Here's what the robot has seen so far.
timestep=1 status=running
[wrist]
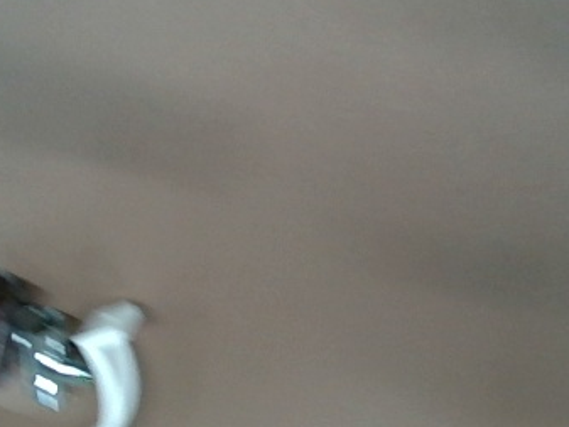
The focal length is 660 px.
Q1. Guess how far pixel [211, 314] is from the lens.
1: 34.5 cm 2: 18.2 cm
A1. 1

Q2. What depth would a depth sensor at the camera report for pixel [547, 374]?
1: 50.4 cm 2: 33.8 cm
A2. 2

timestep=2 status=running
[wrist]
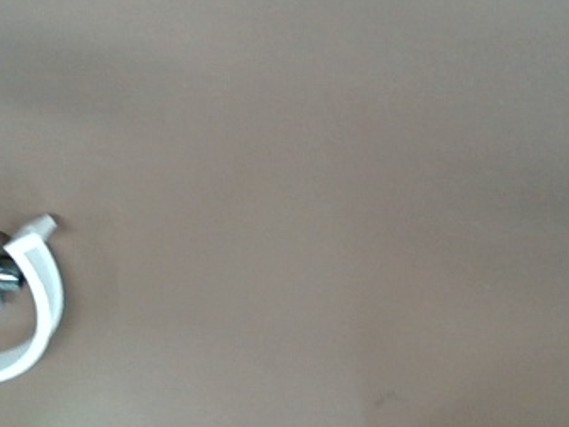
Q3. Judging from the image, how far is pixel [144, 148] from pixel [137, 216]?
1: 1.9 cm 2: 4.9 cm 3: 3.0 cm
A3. 2

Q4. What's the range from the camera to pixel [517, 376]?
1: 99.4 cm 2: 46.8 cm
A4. 2

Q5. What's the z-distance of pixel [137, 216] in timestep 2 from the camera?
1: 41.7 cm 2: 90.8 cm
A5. 1

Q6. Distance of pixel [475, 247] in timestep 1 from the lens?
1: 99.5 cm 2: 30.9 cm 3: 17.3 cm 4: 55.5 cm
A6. 2

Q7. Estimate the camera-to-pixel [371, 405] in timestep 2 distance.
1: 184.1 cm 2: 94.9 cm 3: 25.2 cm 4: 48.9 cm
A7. 4

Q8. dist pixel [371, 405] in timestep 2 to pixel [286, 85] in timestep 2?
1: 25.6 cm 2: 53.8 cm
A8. 1

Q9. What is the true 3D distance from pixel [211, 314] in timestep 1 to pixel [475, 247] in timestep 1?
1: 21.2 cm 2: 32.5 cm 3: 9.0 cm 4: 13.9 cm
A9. 4

